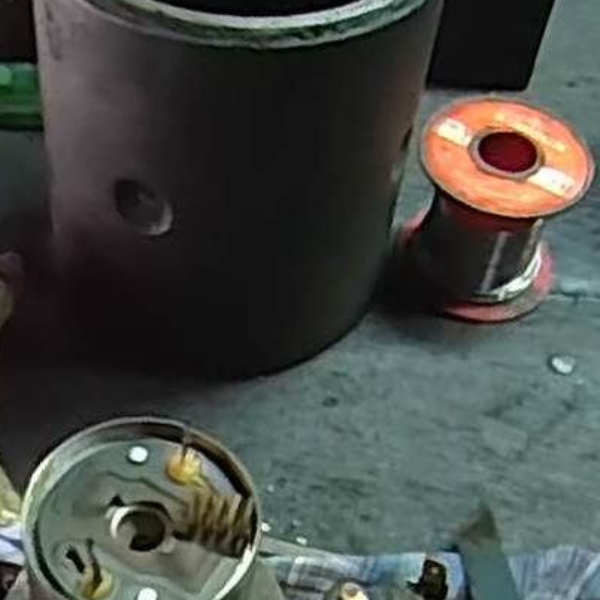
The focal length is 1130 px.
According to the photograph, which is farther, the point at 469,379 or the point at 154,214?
the point at 469,379

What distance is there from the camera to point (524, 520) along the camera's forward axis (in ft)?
1.105

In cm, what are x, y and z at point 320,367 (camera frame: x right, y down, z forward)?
(0.6, 2.2, 36.4)

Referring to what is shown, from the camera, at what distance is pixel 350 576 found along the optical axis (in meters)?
0.309

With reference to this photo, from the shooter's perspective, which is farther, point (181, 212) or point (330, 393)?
point (330, 393)

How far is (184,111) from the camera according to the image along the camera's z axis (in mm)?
283

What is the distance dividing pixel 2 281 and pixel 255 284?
7.5 centimetres

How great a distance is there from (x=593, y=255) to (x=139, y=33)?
0.210m

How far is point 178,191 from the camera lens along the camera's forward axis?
11.88 inches

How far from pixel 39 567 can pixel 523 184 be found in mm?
194

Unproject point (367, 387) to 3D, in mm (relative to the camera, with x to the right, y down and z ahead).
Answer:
(21, 28, 361)

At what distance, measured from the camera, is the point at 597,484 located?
1.137 feet

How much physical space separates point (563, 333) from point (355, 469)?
92mm

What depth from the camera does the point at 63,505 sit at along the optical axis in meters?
0.244

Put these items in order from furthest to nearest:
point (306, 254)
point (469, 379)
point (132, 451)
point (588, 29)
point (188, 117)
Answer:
point (588, 29) > point (469, 379) > point (306, 254) > point (188, 117) > point (132, 451)

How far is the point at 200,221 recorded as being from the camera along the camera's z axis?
0.312 m

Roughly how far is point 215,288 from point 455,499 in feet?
0.310

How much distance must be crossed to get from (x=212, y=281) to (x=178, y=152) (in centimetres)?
5.0

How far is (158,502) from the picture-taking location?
24.8 cm

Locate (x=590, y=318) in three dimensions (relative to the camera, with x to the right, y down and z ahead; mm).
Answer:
(98, 6, 393)

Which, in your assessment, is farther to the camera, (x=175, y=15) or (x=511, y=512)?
(x=511, y=512)

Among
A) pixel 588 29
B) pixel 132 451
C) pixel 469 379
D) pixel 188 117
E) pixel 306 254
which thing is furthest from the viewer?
pixel 588 29

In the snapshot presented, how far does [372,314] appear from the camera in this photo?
0.385 meters
